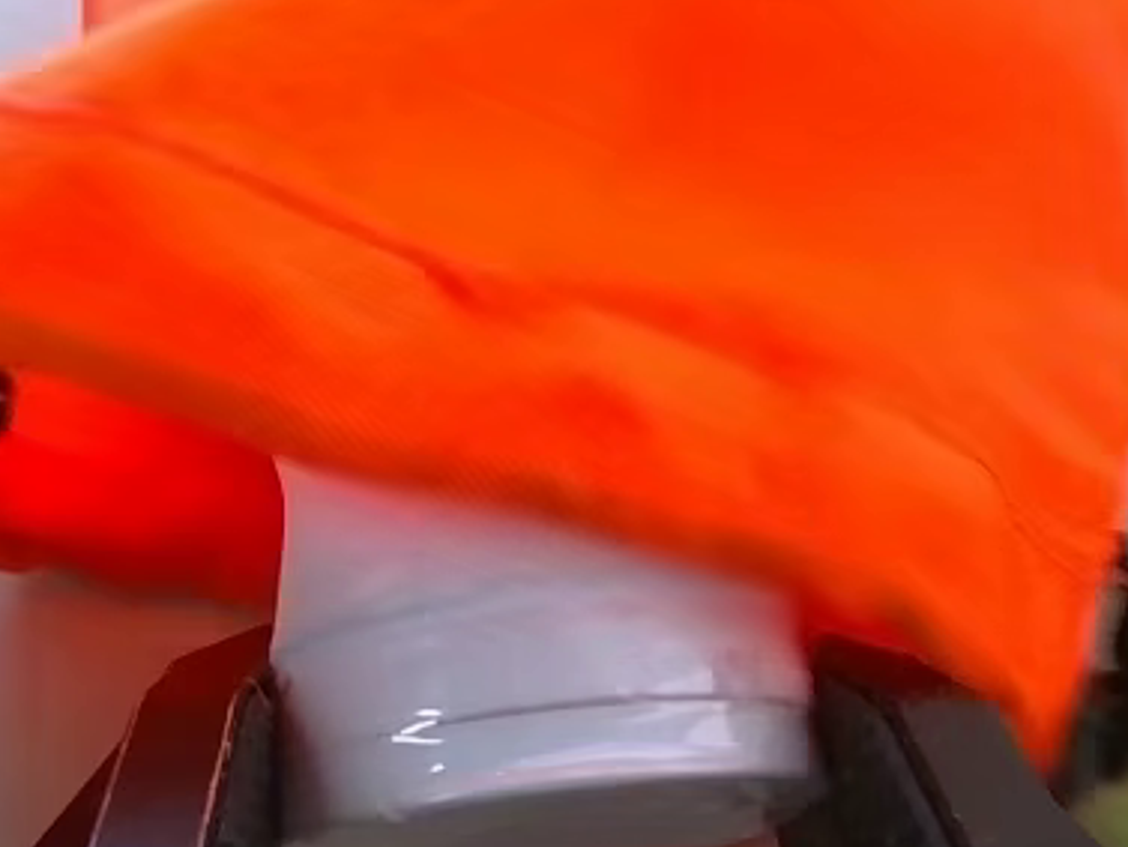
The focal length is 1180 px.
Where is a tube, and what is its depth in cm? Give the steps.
Pixel: (540, 698)
Opposite edges: (277, 669), (807, 723)
Apparent size = sqrt((807 - 277)^2 + (723 - 669)^2) = 533 px
Real size ≈ 3.5 cm
Distance = focal length * real size / apparent size = 1180 * 3.5 / 533 = 7.7 cm
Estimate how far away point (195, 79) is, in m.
0.07
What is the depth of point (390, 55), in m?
0.08
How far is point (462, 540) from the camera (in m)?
0.08
